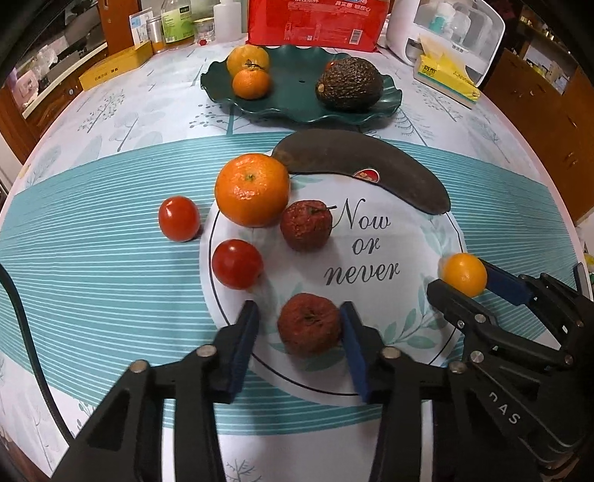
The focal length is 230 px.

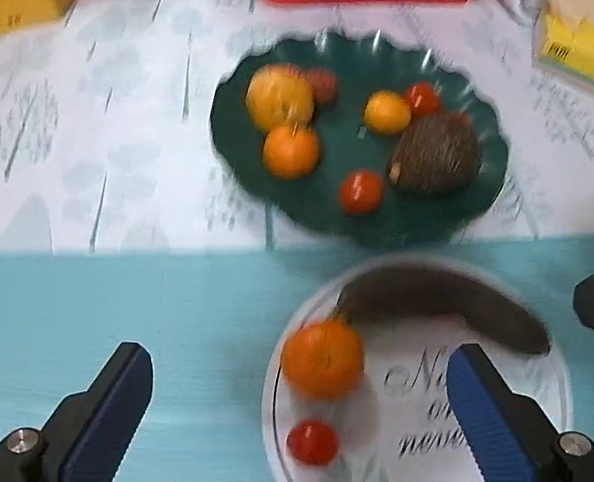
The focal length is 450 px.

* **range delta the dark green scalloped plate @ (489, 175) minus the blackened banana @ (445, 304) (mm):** 63
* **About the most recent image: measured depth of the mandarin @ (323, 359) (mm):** 231
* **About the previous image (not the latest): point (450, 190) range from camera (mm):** 189
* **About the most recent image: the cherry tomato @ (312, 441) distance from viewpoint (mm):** 221
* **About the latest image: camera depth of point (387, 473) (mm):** 232
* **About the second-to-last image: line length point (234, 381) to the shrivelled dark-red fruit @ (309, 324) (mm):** 44
